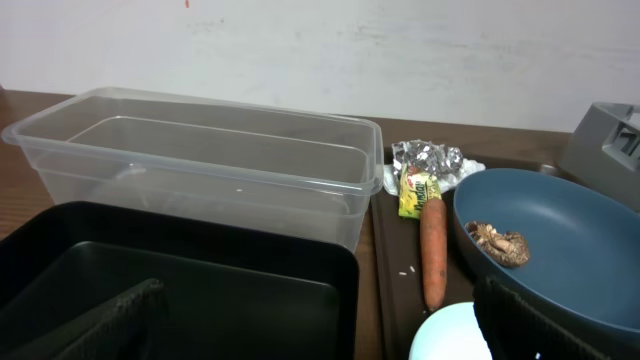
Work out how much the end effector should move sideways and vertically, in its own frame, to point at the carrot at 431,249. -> Go 0.100 m to the right and 0.116 m down.
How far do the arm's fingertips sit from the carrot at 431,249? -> It measures 0.228 m.
